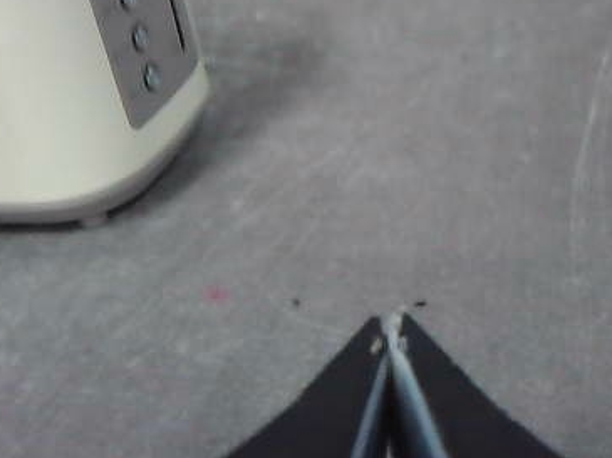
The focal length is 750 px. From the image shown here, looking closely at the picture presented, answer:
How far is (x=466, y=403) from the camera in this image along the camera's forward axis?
96 millimetres

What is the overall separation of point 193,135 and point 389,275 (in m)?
0.185

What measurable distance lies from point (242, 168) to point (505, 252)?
0.161 meters

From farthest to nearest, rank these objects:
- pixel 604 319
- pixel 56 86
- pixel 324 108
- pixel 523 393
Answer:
pixel 324 108 > pixel 56 86 > pixel 604 319 > pixel 523 393

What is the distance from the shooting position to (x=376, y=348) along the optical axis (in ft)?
0.373

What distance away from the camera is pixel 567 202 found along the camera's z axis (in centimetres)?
35.3

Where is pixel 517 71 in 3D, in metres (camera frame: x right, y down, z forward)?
(0.136, -0.102, 0.472)

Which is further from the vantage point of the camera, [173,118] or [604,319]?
[173,118]

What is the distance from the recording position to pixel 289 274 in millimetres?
343

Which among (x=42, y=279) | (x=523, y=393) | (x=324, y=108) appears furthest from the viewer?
(x=324, y=108)

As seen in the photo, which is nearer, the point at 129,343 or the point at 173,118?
the point at 129,343

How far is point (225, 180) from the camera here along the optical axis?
416 millimetres

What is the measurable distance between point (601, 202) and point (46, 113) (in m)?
0.257

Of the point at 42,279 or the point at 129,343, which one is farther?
the point at 42,279

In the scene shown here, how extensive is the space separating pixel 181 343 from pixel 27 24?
0.481ft

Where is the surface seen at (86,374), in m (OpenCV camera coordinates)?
(-0.085, 0.057, 0.313)

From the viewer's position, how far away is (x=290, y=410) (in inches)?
3.78

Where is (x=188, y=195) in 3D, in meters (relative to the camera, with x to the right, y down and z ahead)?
(-0.061, -0.018, 0.408)

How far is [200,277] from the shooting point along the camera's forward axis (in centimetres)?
35.1

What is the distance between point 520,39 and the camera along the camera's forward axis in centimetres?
50.9

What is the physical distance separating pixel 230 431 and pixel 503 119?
0.243 m

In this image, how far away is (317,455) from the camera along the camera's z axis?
85mm

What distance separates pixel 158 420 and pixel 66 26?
170 millimetres
